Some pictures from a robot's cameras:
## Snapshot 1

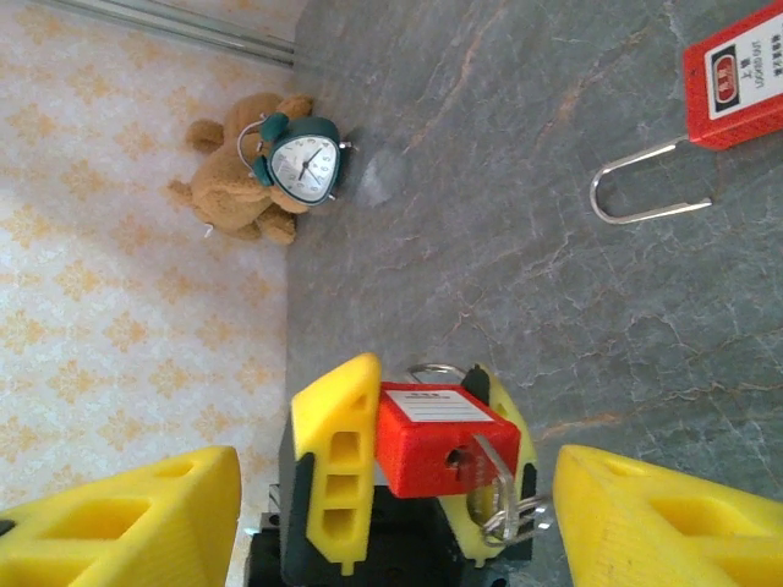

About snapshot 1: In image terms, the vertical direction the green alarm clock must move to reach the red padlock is down.
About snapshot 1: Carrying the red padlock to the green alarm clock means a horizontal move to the left in the frame.
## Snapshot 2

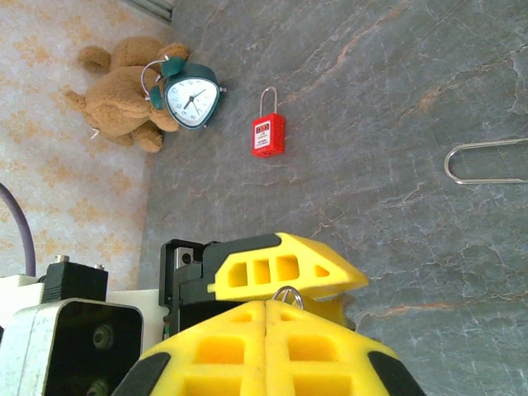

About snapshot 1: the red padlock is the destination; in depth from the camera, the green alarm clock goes closer
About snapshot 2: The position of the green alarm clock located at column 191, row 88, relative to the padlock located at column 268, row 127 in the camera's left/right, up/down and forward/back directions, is 0.112 meters left, 0.075 meters up and 0.086 meters forward.
